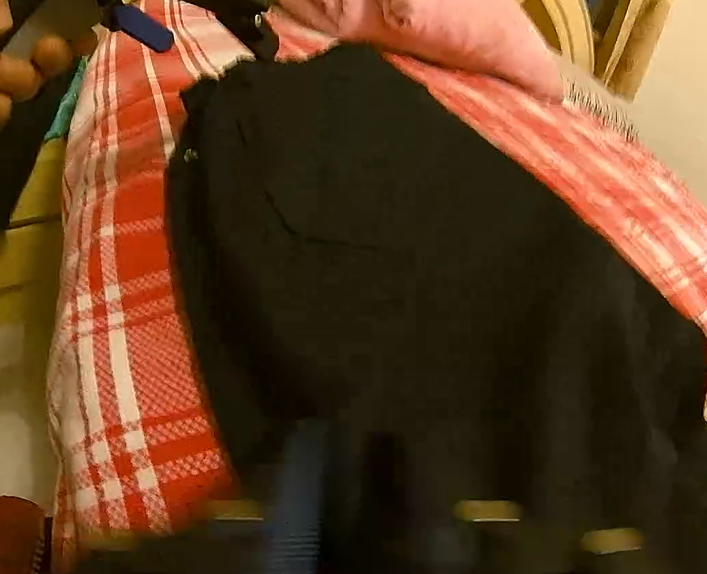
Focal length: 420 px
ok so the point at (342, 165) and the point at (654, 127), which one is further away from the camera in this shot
the point at (654, 127)

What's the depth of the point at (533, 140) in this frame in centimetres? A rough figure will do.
44 cm

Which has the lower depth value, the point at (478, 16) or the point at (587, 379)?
the point at (587, 379)

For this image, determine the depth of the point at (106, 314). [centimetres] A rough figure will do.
11 cm

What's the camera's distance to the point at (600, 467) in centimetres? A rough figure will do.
11 cm

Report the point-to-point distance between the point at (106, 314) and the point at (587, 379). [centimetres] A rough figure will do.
16 cm

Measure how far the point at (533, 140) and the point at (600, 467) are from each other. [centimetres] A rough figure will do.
42 cm

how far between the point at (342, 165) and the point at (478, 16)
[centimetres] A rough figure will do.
57 cm

